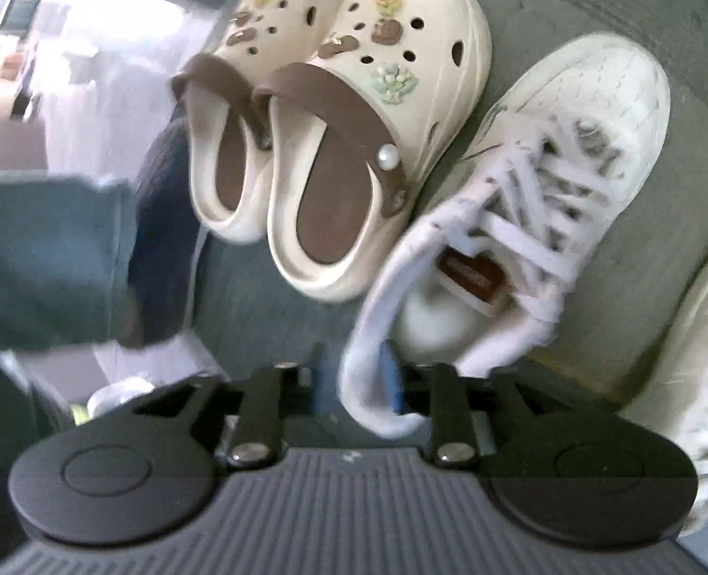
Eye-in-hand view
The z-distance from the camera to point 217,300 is 15.7 inches.
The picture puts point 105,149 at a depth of 21.5 inches.
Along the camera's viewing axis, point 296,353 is 13.7 inches out.
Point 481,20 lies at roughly 6.6 inches from the camera.
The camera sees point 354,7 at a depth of 6.8 inches.
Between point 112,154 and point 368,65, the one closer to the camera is point 368,65.
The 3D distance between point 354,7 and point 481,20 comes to 3.3 inches.
